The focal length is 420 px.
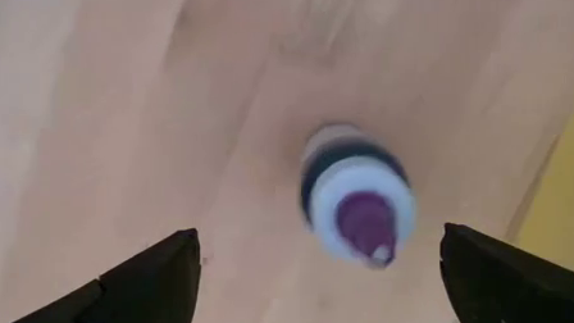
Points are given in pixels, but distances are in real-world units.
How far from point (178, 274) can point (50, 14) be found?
16.6 centimetres

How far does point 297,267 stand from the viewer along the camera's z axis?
0.699 ft

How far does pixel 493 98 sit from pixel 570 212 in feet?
0.221

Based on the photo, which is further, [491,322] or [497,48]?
[497,48]

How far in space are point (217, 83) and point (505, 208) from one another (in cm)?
15.0

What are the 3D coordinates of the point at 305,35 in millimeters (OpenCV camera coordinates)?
(8, -57, 188)

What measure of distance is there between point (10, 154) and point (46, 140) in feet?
0.072

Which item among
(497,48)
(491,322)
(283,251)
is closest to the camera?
(491,322)

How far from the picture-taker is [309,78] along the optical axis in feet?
0.631

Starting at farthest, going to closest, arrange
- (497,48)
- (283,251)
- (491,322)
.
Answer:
(283,251)
(497,48)
(491,322)

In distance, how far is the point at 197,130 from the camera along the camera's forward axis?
200 millimetres

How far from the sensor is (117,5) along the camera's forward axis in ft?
0.622

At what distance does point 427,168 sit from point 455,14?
0.229ft

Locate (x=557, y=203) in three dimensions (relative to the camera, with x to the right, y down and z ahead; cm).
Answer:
(12.8, 2.0, 19.7)

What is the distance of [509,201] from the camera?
0.199 m

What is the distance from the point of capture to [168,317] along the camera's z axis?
0.082 m

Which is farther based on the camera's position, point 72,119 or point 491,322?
point 72,119

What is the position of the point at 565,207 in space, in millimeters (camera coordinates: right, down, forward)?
(132, 22, 198)

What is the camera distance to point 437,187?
0.200 m

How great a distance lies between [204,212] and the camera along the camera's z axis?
0.209 m

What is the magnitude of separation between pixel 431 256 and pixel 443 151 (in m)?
0.053

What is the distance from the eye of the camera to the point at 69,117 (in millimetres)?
203
